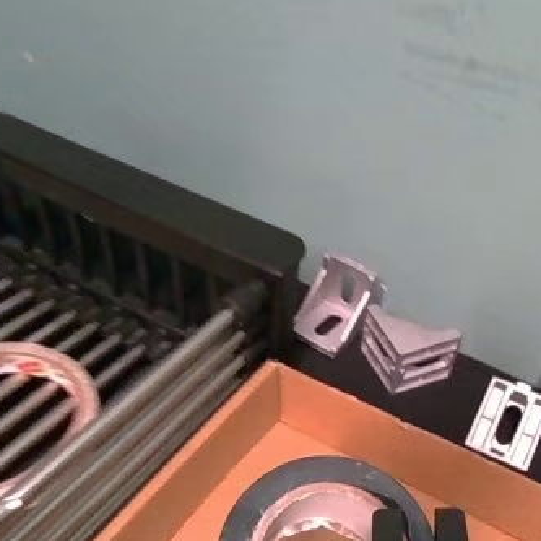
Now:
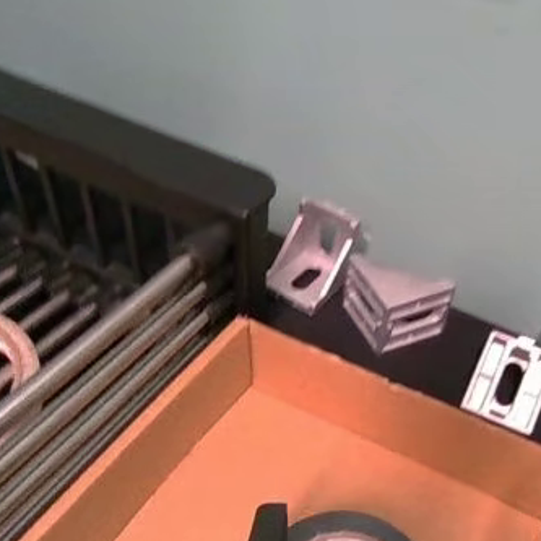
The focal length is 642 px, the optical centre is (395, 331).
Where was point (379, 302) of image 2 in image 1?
[393, 349]
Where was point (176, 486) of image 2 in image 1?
[212, 508]
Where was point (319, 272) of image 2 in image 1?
[339, 319]
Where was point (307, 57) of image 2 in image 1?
[335, 132]
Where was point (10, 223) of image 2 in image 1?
[70, 271]
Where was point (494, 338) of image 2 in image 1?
[495, 383]
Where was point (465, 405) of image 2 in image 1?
[468, 443]
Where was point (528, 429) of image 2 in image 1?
[525, 466]
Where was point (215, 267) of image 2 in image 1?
[252, 318]
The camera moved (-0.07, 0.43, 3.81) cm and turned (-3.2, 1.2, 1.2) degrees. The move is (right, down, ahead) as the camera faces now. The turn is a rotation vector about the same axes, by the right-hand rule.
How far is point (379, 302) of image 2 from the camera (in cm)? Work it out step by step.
Same point in image 1: (393, 349)
Lens distortion: small
Corrected for the turn = (393, 349) rotated by (3.2, -1.2, -1.2) degrees = (380, 313)
Parallax in y = 313 - 302 = 11 px
Pixels from centre = 313 - 331 = -18 px
Depth = (focal length * move down - pixels from centre * move ahead) / parallax = (642 * 0.43 - (-18) * 3.81) / 11 = (276.06 - (-68.58)) / 11 = 344.64 / 11 = 31.3 cm
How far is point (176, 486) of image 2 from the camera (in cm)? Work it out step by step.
Same point in image 1: (212, 508)
Lens distortion: small
Corrected for the turn = (212, 508) rotated by (3.2, -1.2, -1.2) degrees = (203, 475)
Parallax in x = 203 - 176 = 27 px
Pixels from centre = 203 - 395 = -192 px
Depth = (focal length * move right - pixels from centre * move ahead) / parallax = (642 * (-0.07) - (-192) * 3.81) / 27 = (-44.94 - (-731.52)) / 27 = 686.58 / 27 = 25.4 cm
